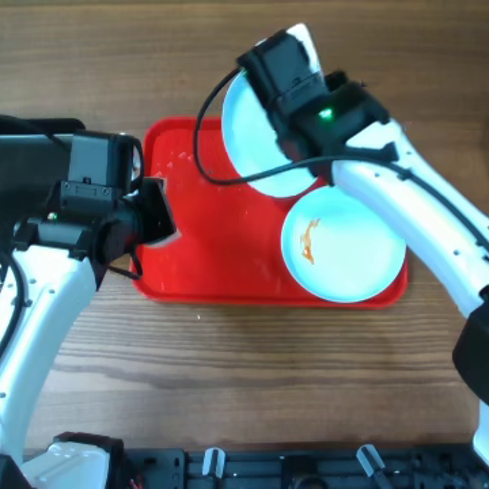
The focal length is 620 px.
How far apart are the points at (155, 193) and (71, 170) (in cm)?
13.4
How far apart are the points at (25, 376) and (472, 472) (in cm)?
50.6
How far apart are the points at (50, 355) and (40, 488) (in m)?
0.115
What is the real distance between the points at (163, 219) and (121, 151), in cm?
12.4
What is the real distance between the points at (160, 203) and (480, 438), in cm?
43.6
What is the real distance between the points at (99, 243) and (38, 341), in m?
0.112
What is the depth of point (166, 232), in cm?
71.8
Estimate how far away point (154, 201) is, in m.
0.715
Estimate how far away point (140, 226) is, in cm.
68.4
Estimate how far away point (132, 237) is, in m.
0.668
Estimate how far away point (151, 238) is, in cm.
72.1
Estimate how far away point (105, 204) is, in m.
0.595
